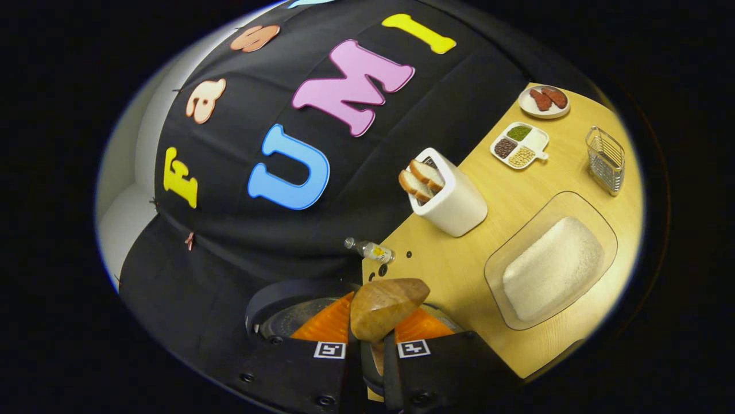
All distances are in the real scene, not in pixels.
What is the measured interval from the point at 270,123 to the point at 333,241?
1.959ft

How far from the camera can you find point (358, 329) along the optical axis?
76mm

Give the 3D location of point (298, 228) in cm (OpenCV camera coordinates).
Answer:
(-29.8, 8.1, 73.5)

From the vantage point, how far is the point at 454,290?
0.367 m

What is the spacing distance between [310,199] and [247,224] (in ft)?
1.042

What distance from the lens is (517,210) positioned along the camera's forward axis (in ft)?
1.041

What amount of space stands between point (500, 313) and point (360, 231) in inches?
24.73

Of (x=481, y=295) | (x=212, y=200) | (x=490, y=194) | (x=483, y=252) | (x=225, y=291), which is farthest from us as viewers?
(x=225, y=291)

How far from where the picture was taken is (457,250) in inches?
16.70

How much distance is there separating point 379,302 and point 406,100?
0.646 metres

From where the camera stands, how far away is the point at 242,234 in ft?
2.163

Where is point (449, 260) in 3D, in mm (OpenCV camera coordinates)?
(210, 145, 431)

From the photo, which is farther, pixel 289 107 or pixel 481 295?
pixel 289 107

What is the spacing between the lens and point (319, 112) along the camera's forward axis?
0.506m

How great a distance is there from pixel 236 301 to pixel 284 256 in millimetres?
518

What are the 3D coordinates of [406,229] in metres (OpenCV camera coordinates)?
(0.140, 0.076, 0.666)

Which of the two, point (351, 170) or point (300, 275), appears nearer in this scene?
point (351, 170)

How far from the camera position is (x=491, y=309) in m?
0.262

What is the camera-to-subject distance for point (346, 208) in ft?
2.367

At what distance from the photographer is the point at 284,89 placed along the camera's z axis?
44.1 cm

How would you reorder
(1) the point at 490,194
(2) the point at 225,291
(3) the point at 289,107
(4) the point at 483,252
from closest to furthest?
(4) the point at 483,252, (1) the point at 490,194, (3) the point at 289,107, (2) the point at 225,291

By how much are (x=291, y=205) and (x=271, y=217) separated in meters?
0.120

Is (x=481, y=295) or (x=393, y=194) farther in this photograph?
(x=393, y=194)
